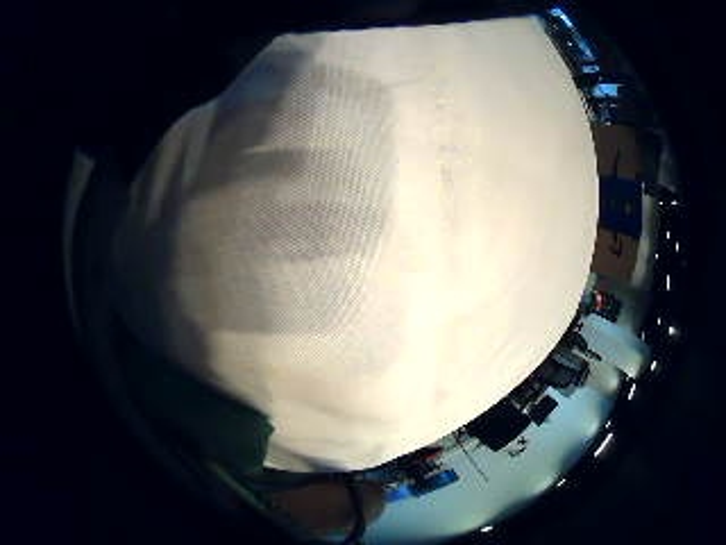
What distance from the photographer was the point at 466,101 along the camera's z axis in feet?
0.293
